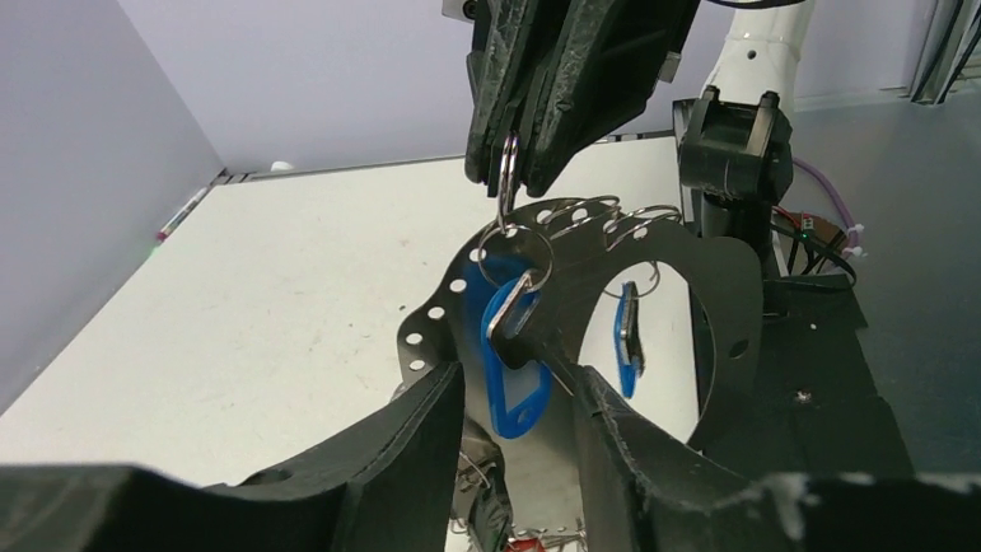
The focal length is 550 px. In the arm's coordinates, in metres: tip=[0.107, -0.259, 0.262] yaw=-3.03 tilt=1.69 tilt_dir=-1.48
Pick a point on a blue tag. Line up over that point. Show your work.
Blue tag: at (514, 420)
Going straight down, the gripper lands at: (517, 374)
Offset right in the picture ≈ -0.003 m
Offset up in the picture ≈ -0.007 m
Picture right, in the arm's axes = (cos(yaw), sin(yaw)) = (cos(-3.03), sin(-3.03)) = (-0.994, -0.111)
Picture up, in the arm's axes = (-sin(yaw), cos(yaw)) = (0.111, -0.994)
Move = offset right × picture right + offset up × picture up = -0.003 × (-0.994, -0.111) + (-0.007) × (0.111, -0.994) = (0.002, 0.007) m
Goal = tip + move = (0.107, -0.259) + (0.002, 0.007) = (0.109, -0.252) m
Distance to move = √(0.002² + 0.007²) = 0.007 m
Lined up to begin with (within 0.02 m)? 0.007 < 0.02, so yes
